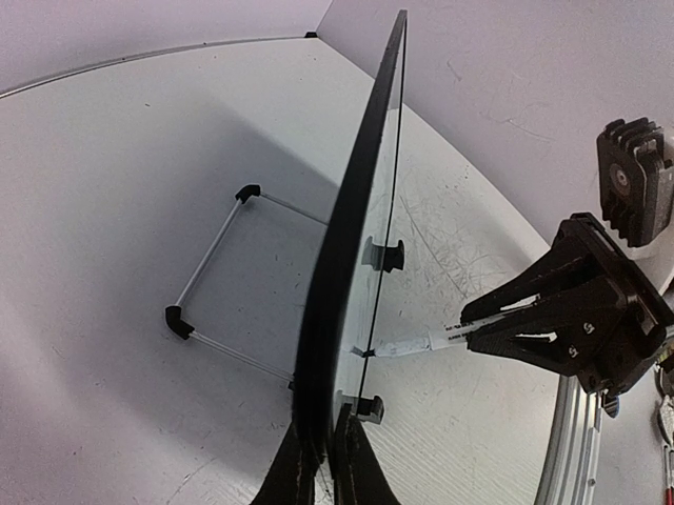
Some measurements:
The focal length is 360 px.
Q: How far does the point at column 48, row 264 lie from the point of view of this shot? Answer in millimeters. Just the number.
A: 206
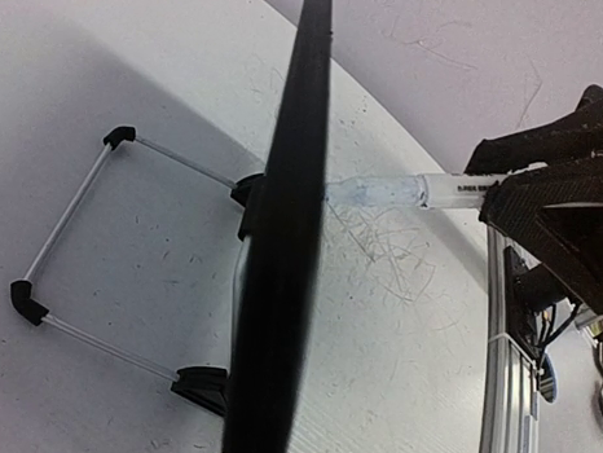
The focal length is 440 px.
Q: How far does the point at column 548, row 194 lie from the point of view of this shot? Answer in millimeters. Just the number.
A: 121
